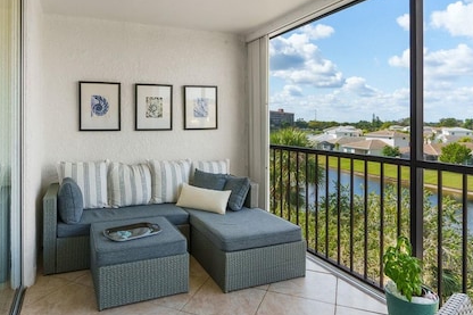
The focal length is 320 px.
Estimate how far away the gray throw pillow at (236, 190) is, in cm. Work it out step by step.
Edges: (237, 176), (237, 211)
True size ≈ 34.9 cm
Size in the image = 211 - 176 = 35 px
Distance = focal length × true size / size in the image = 320 × 34.9 / 35 = 319.1 cm
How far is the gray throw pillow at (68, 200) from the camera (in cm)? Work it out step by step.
Edges: (69, 177), (70, 224)
True size ≈ 39.9 cm
Size in the image = √((70 - 69)² + (224 - 177)²) = 47 px
Distance = focal length × true size / size in the image = 320 × 39.9 / 47 = 271.7 cm
